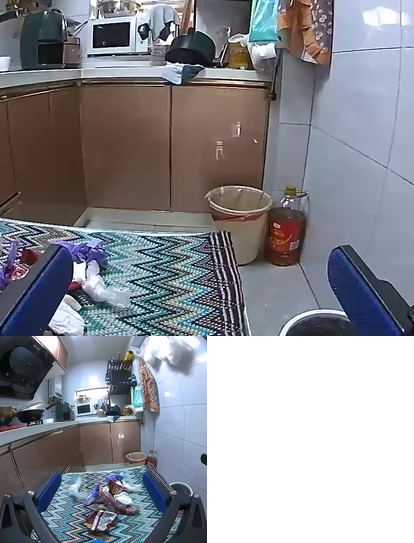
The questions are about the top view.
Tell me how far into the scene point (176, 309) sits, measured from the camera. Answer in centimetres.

It's about 40.6 cm away.

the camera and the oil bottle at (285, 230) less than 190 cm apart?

Yep

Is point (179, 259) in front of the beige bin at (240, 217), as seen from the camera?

Yep

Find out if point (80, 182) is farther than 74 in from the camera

Nope

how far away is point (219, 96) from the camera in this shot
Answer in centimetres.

Around 136.3 cm.

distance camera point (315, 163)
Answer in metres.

Around 1.177 m.

